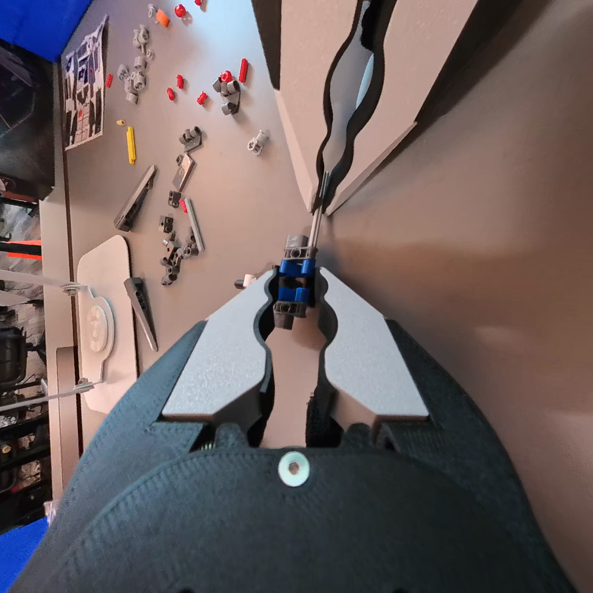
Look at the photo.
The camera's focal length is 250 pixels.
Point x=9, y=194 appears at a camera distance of 2790 mm.
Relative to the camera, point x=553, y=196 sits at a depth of 102 mm.
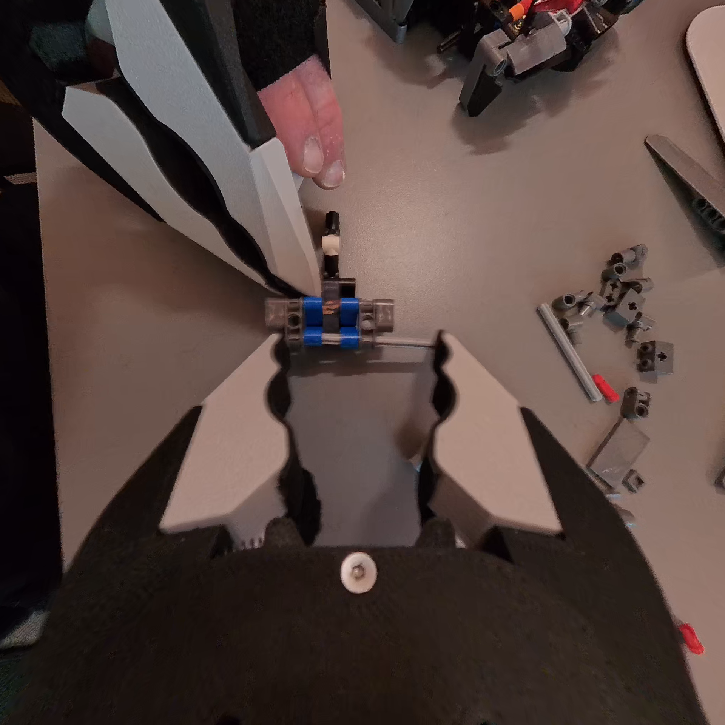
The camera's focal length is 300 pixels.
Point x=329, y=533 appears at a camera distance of 143 mm.
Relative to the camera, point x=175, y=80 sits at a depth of 83 mm.
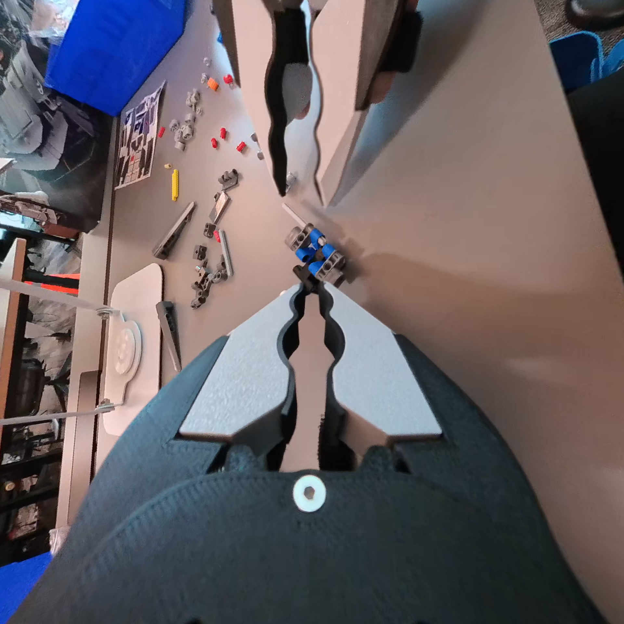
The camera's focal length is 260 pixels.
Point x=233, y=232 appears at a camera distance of 265 mm.
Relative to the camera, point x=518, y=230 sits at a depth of 130 mm.
